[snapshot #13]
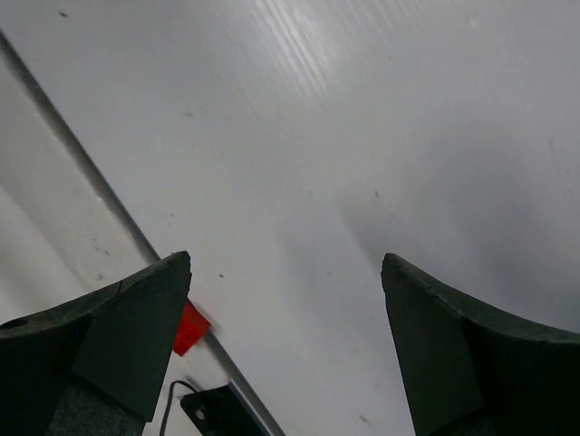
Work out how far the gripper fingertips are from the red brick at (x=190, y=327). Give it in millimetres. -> 187 mm
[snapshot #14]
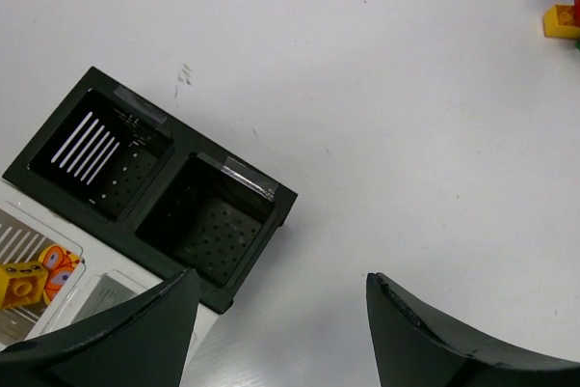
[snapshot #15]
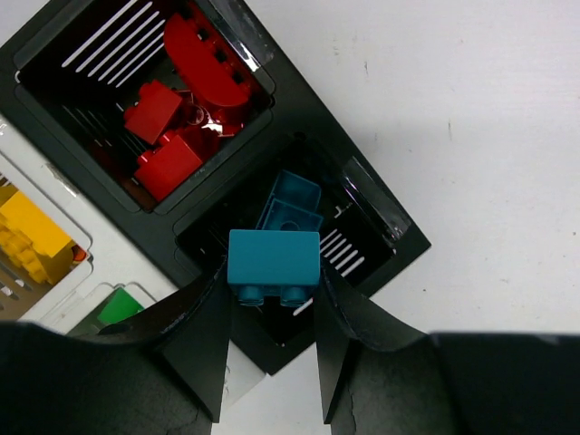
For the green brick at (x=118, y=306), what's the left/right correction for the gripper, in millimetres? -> Left: 76 mm
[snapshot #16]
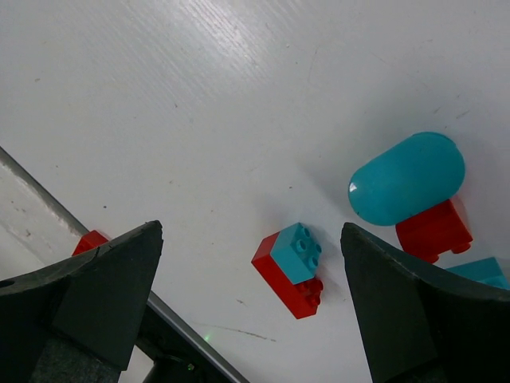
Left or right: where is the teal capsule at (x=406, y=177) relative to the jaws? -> Right
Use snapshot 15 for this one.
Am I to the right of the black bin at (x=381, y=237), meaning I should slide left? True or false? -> False
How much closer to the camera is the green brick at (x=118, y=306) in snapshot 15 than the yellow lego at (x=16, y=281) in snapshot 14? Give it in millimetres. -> 137 mm
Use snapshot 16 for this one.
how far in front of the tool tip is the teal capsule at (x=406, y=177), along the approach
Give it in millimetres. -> 33 mm
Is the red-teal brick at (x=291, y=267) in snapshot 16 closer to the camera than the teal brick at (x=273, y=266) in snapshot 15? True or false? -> False
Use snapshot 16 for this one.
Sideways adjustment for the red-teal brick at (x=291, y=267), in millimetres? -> Right: 27 mm
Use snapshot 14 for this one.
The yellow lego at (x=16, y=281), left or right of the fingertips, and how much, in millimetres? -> Left: 225 mm
